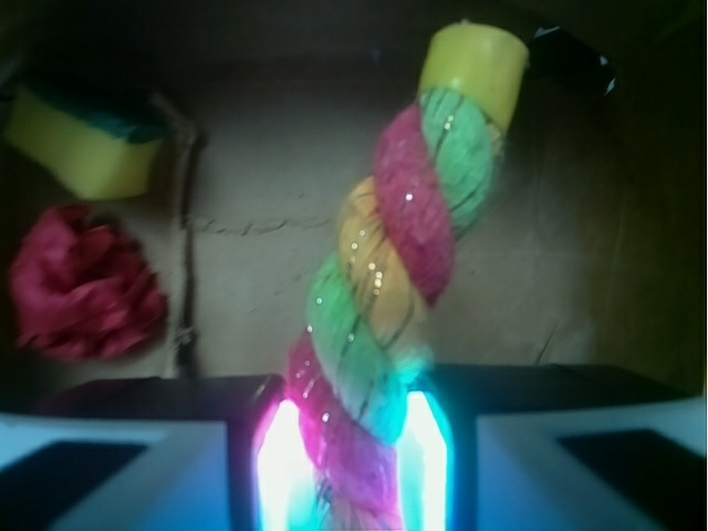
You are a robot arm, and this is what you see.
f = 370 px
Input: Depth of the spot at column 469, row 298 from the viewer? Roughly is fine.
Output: 17 centimeters
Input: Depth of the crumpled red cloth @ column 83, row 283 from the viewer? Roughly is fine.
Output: 13 centimeters
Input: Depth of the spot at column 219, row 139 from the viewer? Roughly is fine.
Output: 16 centimeters
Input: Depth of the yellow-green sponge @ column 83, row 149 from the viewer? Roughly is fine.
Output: 12 centimeters
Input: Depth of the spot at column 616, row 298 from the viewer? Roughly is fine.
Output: 16 centimeters
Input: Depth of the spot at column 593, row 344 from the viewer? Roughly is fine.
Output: 17 centimeters
